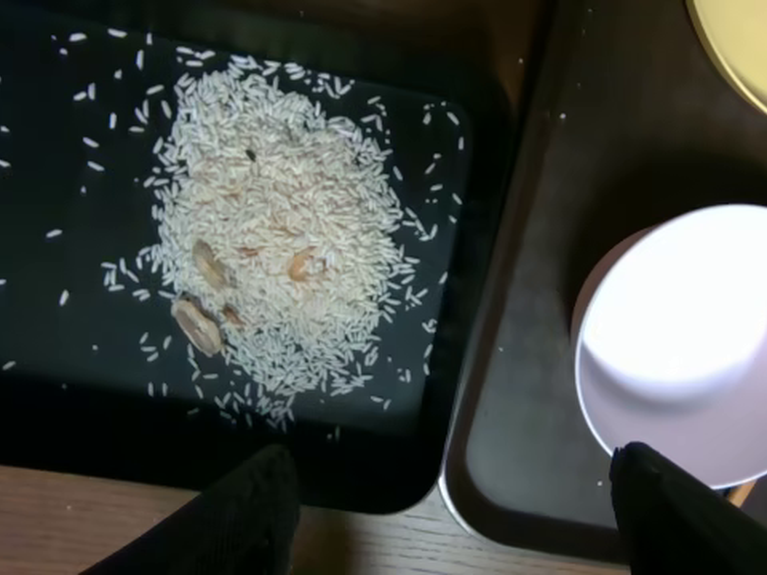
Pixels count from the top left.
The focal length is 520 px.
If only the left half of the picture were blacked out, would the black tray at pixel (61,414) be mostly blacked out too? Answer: Yes.
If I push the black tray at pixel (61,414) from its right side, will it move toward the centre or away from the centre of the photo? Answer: Away from the centre.
